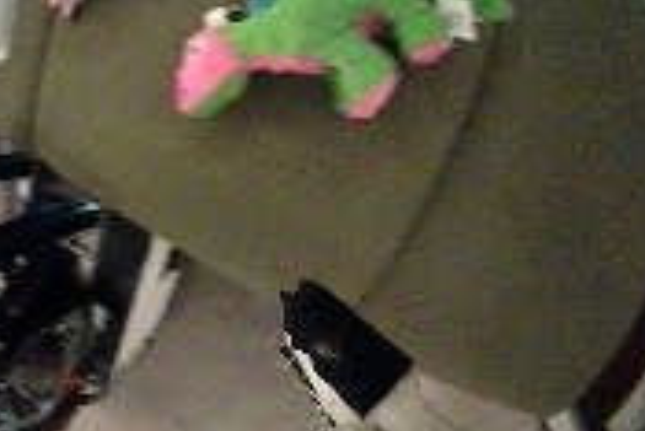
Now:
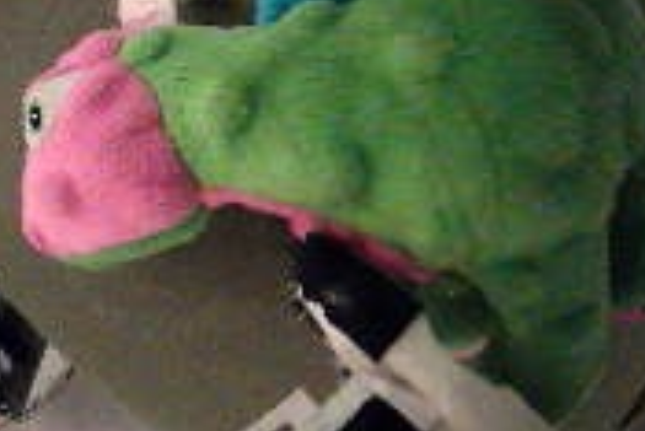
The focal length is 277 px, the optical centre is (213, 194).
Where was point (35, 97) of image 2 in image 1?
[192, 46]
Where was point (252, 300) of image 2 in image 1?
[275, 135]
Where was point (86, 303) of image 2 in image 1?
[189, 176]
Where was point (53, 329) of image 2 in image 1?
[165, 212]
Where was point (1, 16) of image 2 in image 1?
[113, 37]
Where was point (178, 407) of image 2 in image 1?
[250, 233]
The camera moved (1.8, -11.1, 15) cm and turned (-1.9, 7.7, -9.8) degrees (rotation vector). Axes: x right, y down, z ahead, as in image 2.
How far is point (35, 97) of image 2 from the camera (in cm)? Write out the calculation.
In image 1: (192, 46)
Lens distortion: too large to triangulate
Depth ≈ 5.5 cm
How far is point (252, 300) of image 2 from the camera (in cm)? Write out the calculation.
In image 1: (275, 135)
Lens distortion: small
Without the rotation = (275, 135) rotated by (1.9, -7.7, 9.8) degrees = (247, 135)
Parallax in y = 135 - 300 = -165 px
Pixels from centre = 135 - 194 = -59 px
Depth = (focal length × move down - pixels from centre × move ahead) / parallax = (277 × (-11.1) - (-59) × 15) / (-165) = (-3074.7 - (-885)) / (-165) = -2189.7 / (-165) = 13.3 cm
